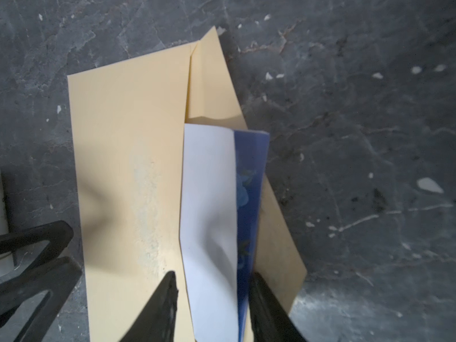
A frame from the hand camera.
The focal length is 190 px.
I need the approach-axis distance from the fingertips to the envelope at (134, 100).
About 7.4 cm

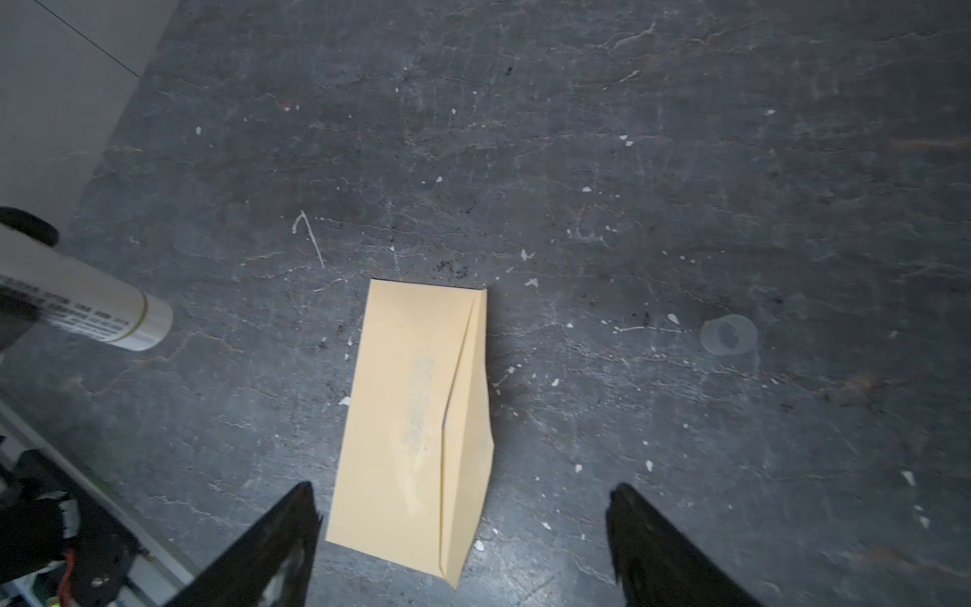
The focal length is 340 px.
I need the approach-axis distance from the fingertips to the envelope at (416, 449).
About 14.7 cm

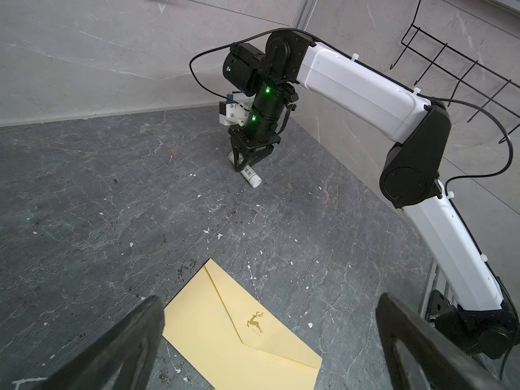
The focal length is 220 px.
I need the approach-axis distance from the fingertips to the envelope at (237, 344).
About 11.2 cm

